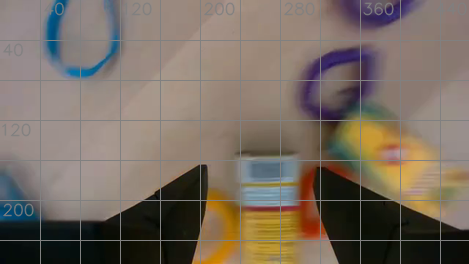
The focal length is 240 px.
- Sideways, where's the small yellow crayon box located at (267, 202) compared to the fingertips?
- right by 9 millimetres
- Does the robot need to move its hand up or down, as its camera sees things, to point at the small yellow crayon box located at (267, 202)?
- down
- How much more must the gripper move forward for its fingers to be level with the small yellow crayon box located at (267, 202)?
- around 27 millimetres
